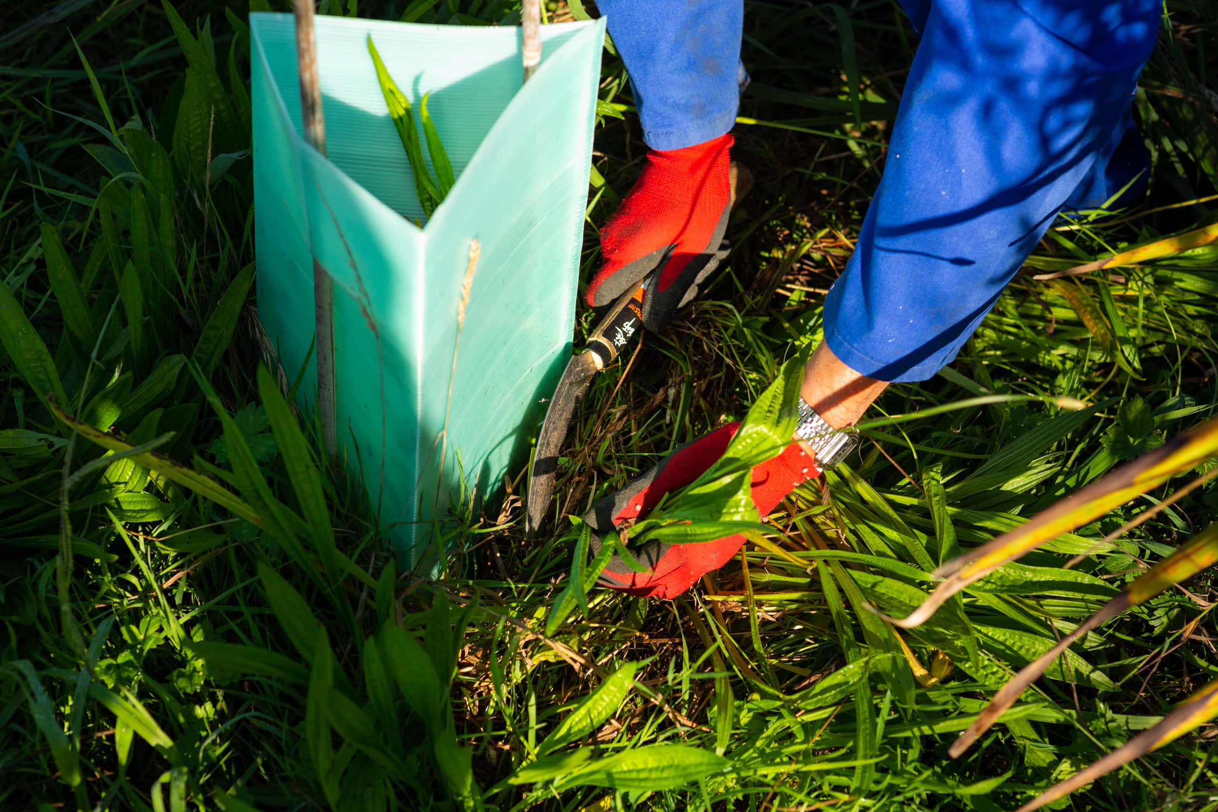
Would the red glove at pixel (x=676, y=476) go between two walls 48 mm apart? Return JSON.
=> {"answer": false}
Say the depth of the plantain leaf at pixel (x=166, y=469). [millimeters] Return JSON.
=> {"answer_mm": 775}
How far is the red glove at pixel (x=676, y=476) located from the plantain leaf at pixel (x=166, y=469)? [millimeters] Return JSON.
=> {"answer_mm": 405}
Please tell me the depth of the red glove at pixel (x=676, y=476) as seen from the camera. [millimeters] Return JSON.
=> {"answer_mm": 941}
